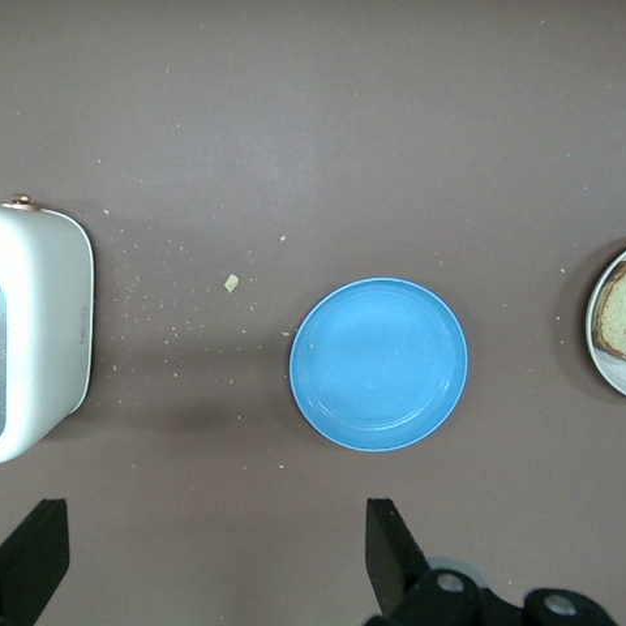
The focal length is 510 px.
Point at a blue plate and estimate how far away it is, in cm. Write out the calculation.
Location: (378, 357)
Endpoints: (290, 364), (466, 364)
Apparent span = 466 - 290 = 176 px
Physical span ≈ 19.6 cm
Distance from the camera = focal length · physical span / apparent span = 510 · 19.6 / 176 = 56.8 cm
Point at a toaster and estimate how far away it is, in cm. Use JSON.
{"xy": [9, 264], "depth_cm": 40.4}
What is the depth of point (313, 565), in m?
0.621
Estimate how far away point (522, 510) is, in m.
0.611
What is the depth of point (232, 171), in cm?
54.8
